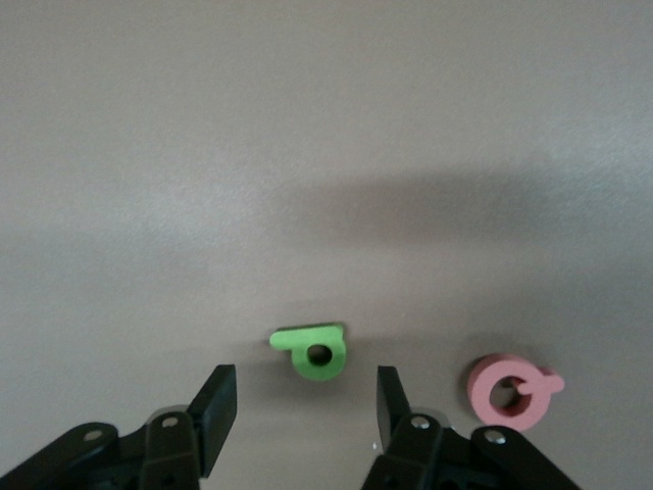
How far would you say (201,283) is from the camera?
183 mm

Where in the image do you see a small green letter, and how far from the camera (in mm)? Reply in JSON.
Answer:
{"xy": [314, 352], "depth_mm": 183}

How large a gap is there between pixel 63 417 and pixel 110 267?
0.080m

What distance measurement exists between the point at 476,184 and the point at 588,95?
0.189ft

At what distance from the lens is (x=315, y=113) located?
0.172 meters

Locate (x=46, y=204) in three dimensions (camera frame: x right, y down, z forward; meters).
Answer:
(-0.134, -0.021, 0.185)

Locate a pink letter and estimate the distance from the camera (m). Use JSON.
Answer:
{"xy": [509, 388], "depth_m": 0.177}

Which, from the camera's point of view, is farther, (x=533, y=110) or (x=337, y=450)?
(x=337, y=450)

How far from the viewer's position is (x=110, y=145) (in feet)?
0.591

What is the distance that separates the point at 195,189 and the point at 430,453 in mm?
142

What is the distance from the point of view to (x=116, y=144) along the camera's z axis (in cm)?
18.0

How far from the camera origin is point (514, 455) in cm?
9.8

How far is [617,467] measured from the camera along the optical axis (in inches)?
6.97

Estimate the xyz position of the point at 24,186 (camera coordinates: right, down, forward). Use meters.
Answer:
(-0.144, -0.030, 0.185)

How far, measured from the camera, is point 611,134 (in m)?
0.164

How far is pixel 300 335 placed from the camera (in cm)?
17.6

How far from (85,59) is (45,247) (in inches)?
3.51
